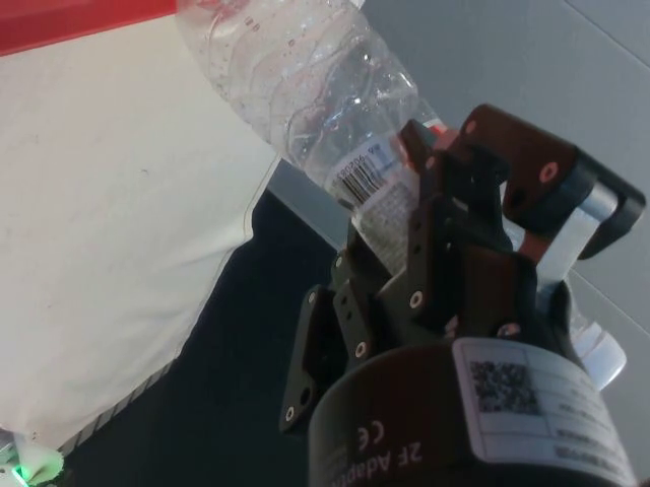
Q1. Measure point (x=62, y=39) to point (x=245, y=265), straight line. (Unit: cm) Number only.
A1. 104

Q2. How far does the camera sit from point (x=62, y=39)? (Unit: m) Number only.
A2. 0.32

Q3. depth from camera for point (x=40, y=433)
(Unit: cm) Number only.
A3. 82

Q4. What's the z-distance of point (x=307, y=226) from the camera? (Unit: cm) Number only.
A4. 146

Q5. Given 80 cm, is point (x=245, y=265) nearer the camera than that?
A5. No

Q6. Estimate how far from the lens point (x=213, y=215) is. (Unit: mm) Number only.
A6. 756

